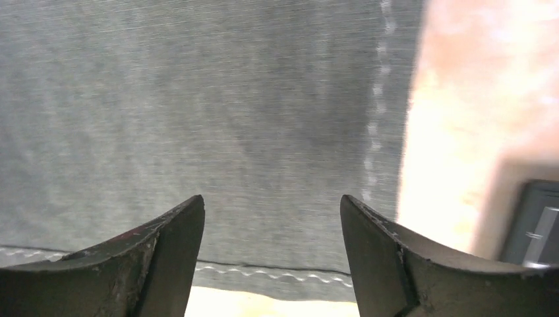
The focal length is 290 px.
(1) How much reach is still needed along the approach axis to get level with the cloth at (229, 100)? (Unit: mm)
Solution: 74
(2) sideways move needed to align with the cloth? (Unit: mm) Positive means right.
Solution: -29
